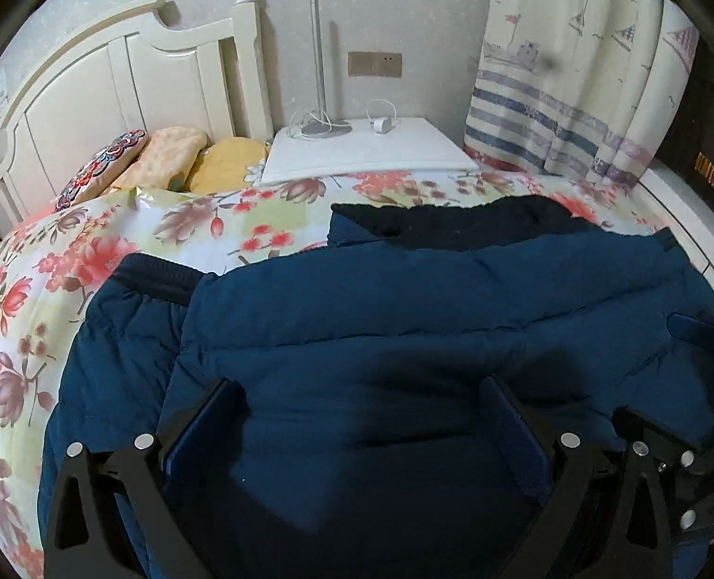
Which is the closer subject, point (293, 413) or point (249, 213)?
point (293, 413)

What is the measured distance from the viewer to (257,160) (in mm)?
695

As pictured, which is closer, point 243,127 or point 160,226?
point 160,226

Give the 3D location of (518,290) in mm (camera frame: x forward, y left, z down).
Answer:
(118, -74, 0)

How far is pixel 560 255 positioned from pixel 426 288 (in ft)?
0.266

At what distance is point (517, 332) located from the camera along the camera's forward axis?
0.355 feet

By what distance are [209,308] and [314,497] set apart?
8.8 centimetres

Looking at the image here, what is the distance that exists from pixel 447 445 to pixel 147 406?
0.383 feet

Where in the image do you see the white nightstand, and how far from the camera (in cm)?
[370, 149], 68.1 cm

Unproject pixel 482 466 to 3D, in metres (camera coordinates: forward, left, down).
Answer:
(0.077, -0.042, 0.059)

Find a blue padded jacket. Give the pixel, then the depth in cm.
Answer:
[403,318], 11.2 cm

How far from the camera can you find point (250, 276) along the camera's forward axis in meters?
0.124

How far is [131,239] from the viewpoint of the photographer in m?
0.238

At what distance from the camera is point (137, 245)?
0.231 meters

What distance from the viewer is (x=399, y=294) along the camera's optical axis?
0.384ft

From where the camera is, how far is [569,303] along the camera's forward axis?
0.112 meters

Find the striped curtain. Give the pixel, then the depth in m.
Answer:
[558,107], 0.461 m

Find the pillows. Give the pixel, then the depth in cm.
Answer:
(178,154), 62.4 cm

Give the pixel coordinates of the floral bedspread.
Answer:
(51, 280)

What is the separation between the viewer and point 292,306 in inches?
4.47

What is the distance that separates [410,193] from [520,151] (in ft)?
2.037

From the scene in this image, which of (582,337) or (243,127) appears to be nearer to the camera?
(582,337)
